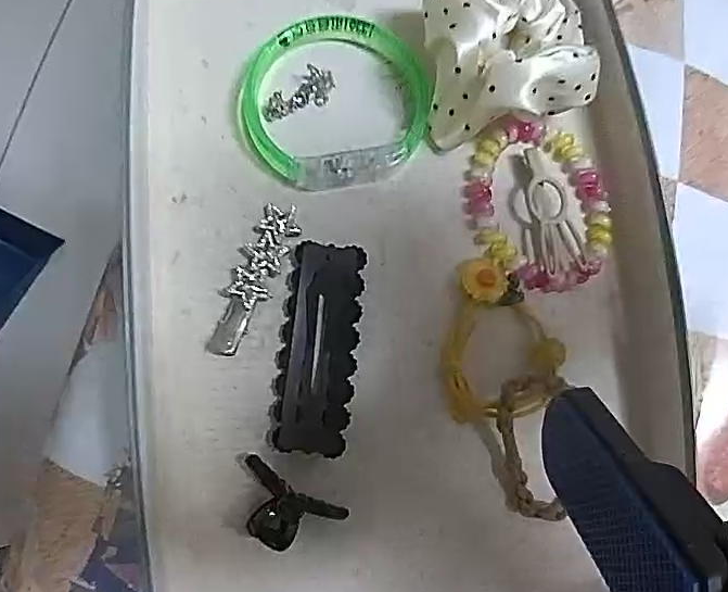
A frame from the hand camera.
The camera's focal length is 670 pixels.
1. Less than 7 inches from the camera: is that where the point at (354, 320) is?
no
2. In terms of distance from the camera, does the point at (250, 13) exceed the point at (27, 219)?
no
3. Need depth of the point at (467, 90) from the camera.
9.6 inches
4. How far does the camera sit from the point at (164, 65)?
10.6 inches
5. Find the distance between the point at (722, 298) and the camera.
11.4 inches
